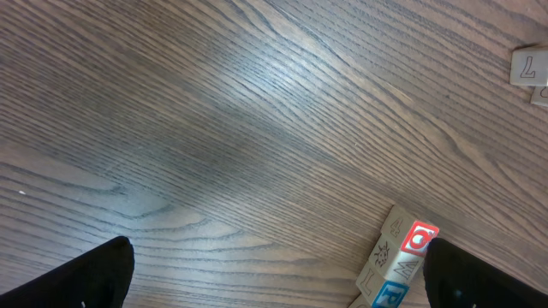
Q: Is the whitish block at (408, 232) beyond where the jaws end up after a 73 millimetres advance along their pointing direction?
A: Yes.
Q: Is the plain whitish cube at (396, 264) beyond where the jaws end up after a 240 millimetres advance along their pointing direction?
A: No.
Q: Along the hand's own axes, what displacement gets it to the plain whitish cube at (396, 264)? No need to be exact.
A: The gripper should go 0.11 metres to the right, 0.12 metres down and 0.10 metres forward.
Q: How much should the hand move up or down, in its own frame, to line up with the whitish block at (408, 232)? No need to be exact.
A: In the tool frame, the vertical correction needed to align with the whitish block at (408, 232) is 0.09 metres down.
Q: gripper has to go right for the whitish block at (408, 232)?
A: Yes.
